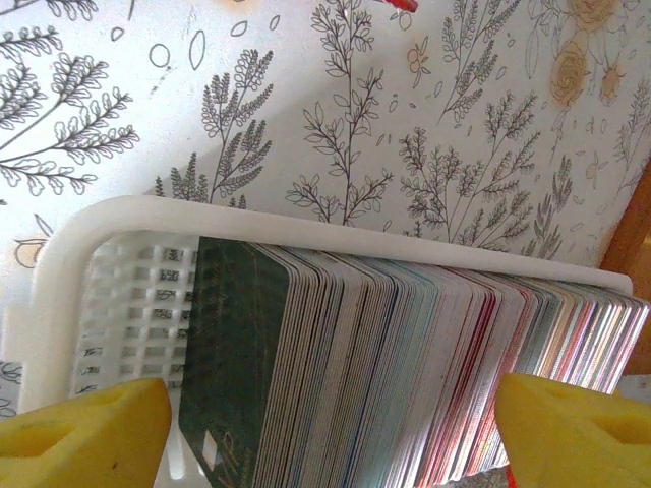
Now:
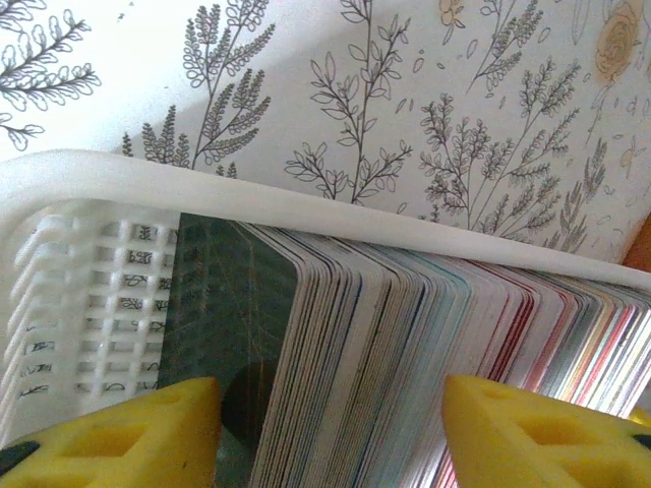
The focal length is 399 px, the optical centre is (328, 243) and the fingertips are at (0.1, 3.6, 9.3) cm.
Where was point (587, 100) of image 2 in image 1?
[547, 123]
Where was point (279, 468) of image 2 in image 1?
[286, 439]
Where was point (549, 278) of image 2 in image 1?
[518, 279]
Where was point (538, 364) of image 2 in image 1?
[508, 353]
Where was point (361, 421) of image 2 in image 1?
[353, 400]
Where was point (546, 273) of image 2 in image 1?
[516, 276]
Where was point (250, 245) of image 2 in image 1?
[255, 260]
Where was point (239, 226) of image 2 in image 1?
[248, 245]
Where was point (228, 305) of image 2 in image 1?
[239, 313]
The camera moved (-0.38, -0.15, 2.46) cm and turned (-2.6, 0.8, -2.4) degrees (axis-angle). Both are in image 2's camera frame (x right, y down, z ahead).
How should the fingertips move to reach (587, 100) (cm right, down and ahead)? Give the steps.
Match in image 1: (547, 123)
Lens distortion: small
Without the rotation = (547, 123) rotated by (2.6, -0.8, 2.4) degrees = (548, 113)
Disparity in x = 548 − 587 = -39 px
Pixels from centre = 548 − 328 = 220 px
Depth = (focal length × move right − pixels from centre × move ahead) ÷ disparity = (399 × (-0.38) − 220 × 2.46) ÷ (-39) = (-151.62 − 541.2) ÷ (-39) = -692.82 ÷ (-39) = 17.8 cm
Right of the camera ≈ 11.7 cm
Down from the camera ≈ -6.5 cm
Offset = (right, down, depth) − fingertips = (11.7, -6.5, 17.8) − (0.1, 3.6, 9.3) = (11.6, -10.1, 8.5) cm
Between the fingers? no
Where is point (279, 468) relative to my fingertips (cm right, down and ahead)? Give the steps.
Match in image 1: (286, 439)
Lens distortion: small
Without the rotation = (286, 439) rotated by (2.6, -0.8, 2.4) degrees = (274, 415)
Disparity in y = 415 − 468 = -53 px
Pixels from centre = 415 − 243 = 172 px
Depth = (focal length × move down − pixels from centre × move ahead) ÷ disparity = (399 × (-0.15) − 172 × 2.46) ÷ (-53) = (-59.85 − 423.12) ÷ (-53) = -482.97 ÷ (-53) = 9.1 cm
Right of the camera = (x − centre x) × depth ÷ focal length = (279 − 328) × 9.1 ÷ 399 = -1.1 cm
Down from the camera = (y − centre y) × depth ÷ focal length = (468 − 243) × 9.1 ÷ 399 = 5.1 cm
Offset = (right, down, depth) − fingertips = (-1.1, 5.1, 9.1) − (0.1, 3.6, 9.3) = (-1.2, 1.5, -0.2) cm
Between the fingers? maybe
